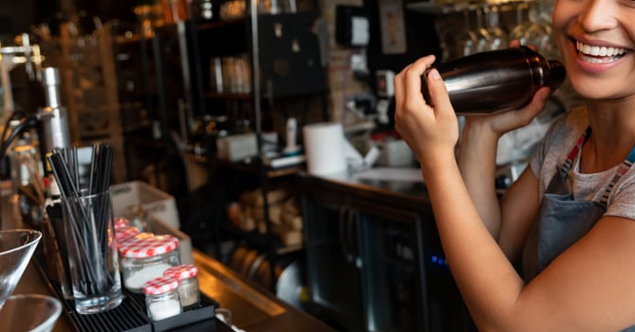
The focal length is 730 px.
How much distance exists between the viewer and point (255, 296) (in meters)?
1.81

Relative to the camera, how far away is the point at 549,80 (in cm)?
137

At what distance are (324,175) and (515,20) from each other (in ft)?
4.04

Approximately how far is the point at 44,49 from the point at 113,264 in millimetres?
8587

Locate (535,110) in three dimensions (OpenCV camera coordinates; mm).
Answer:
(425, -107, 1384)

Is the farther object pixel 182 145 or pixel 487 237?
pixel 182 145

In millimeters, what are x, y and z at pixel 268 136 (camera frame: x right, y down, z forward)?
(-308, -191, 4724)

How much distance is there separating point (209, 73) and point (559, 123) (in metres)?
4.54

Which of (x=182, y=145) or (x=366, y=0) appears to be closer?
(x=366, y=0)

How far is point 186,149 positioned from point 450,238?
4.62m

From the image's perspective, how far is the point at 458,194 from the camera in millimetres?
1090

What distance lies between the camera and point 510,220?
145 cm

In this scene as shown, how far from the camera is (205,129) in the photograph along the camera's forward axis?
5.02 m

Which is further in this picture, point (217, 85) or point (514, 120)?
point (217, 85)

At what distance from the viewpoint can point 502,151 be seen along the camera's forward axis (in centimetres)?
289

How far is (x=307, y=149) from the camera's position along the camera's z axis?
3.85 metres

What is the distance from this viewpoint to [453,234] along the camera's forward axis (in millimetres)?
1072

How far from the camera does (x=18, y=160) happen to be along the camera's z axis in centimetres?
249

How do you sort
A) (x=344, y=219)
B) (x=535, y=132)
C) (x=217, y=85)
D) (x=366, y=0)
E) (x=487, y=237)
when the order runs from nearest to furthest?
1. (x=487, y=237)
2. (x=535, y=132)
3. (x=344, y=219)
4. (x=366, y=0)
5. (x=217, y=85)

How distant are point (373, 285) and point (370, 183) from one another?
0.53 metres

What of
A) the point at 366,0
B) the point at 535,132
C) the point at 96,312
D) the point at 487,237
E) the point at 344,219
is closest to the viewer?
the point at 487,237

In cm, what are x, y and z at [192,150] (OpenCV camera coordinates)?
(-89, -11, 538)

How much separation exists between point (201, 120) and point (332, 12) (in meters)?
1.37
